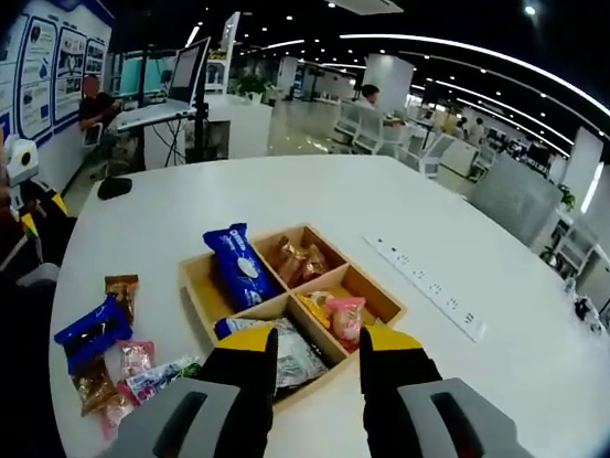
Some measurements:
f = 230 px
The distance between the camera and point [328, 258] comes out to 33.2 centimeters.
In this image, the depth of point [320, 412] is roughly 17.9 centimeters.
Between point [295, 363] and point [284, 226], the more distant from the lens is point [284, 226].
From where the picture was taken, point [494, 115] is about 360.0 centimeters away.
Relative to the camera, point [414, 231] sits at a depth of 49.3 centimeters.
Between point [320, 412] and point [284, 226], the distance is 31.7 centimeters.
Point [143, 190] appears at a camera distance of 45.2 centimeters.
